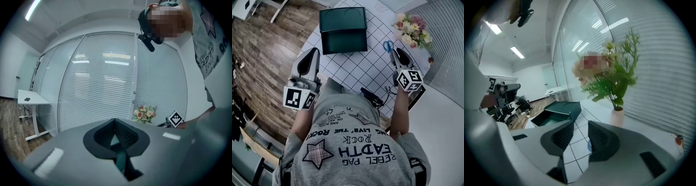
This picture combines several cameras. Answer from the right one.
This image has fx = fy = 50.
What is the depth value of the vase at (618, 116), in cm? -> 15.4 centimeters
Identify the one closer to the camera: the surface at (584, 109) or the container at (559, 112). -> The container at (559, 112)
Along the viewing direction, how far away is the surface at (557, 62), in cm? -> 180.6 centimeters
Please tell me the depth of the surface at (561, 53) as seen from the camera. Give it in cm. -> 107.6 centimeters
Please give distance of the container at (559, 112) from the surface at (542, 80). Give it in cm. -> 437.8 centimeters
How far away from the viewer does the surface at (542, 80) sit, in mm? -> 3550 millimeters
